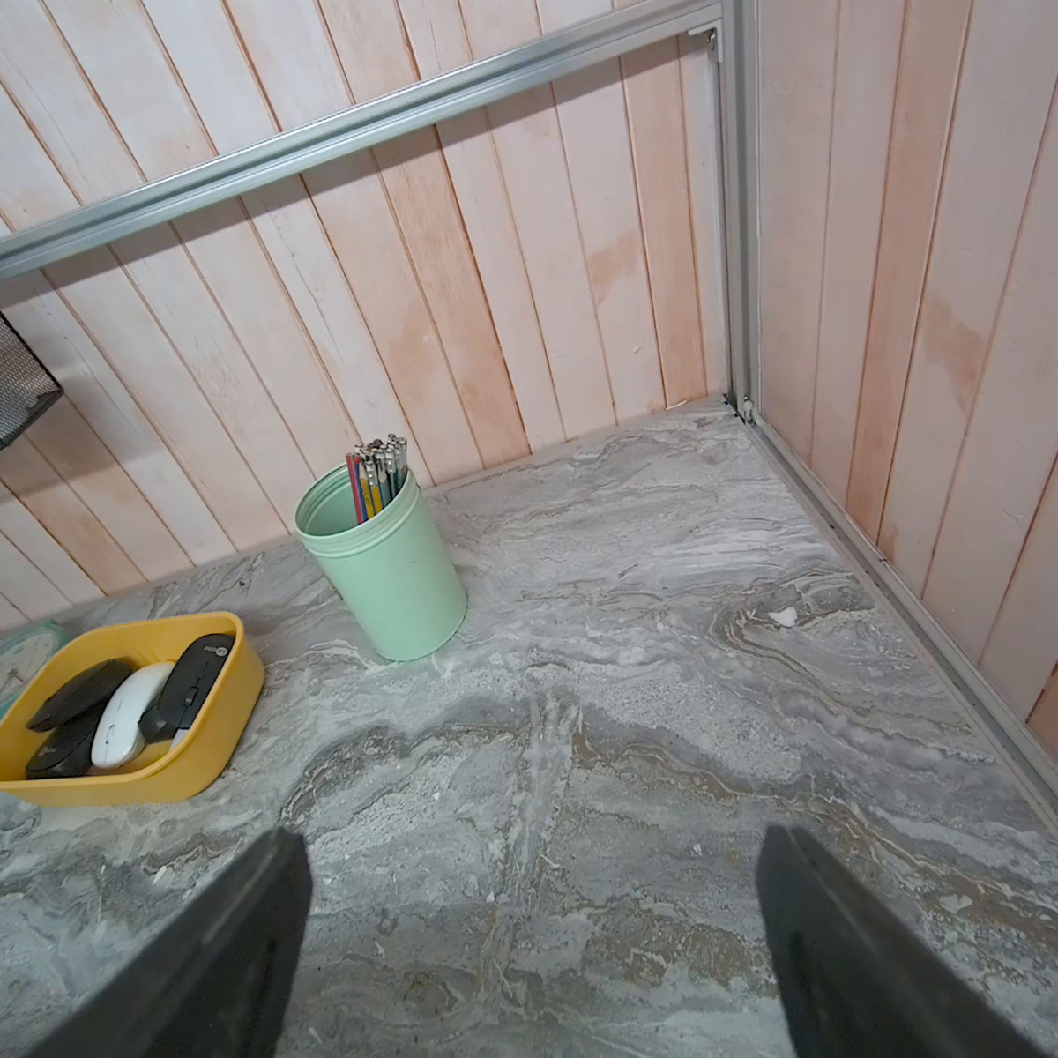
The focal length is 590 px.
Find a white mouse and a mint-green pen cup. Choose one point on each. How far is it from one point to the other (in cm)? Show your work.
White mouse: at (116, 743), depth ≈ 56.8 cm
Mint-green pen cup: at (387, 563), depth ≈ 51.4 cm
Offset across the image ≈ 31.9 cm
Depth offset = 56.8 - 51.4 = 5.4 cm
Straight-line distance = sqrt(offset across the image^2 + depth offset^2) = sqrt(31.9^2 + 5.4^2) = 32.4 cm
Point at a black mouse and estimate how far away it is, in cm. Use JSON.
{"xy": [87, 692], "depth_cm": 60.5}
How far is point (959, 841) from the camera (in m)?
0.363
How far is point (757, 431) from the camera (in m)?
0.762
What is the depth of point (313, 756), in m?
0.538
